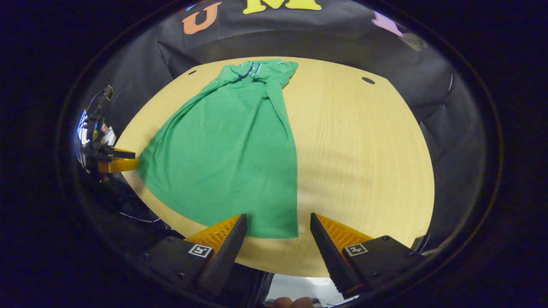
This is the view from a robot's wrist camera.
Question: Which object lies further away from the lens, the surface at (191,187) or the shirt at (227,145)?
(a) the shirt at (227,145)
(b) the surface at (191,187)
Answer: a

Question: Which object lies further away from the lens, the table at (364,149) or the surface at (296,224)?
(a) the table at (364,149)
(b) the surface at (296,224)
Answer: a

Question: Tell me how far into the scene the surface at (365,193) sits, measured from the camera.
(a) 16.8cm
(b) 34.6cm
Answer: a

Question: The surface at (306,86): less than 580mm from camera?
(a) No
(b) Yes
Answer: b

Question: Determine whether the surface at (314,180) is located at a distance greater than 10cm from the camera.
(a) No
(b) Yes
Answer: b

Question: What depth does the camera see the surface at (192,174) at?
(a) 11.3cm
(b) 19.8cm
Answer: b

